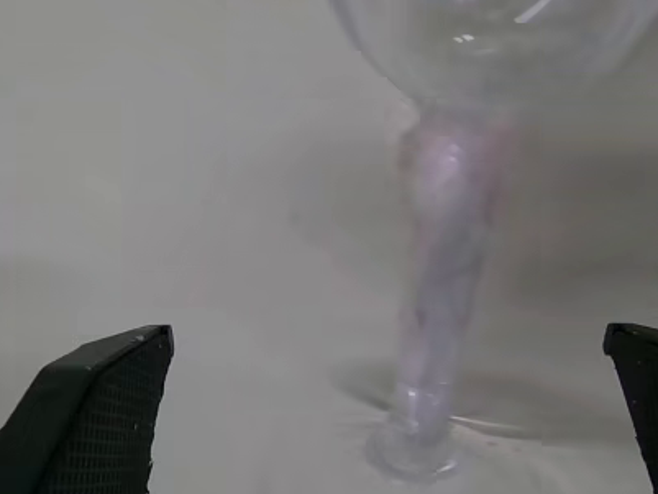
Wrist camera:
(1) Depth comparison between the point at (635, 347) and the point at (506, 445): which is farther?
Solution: point at (506, 445)
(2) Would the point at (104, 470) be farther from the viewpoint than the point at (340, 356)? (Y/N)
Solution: N
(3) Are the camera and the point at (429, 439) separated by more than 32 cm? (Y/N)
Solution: N
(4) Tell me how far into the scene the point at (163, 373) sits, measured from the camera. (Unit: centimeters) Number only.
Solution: 9.9
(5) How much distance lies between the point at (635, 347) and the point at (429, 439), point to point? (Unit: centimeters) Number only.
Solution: 8.9
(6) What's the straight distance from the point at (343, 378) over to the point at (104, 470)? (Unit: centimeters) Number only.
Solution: 11.0
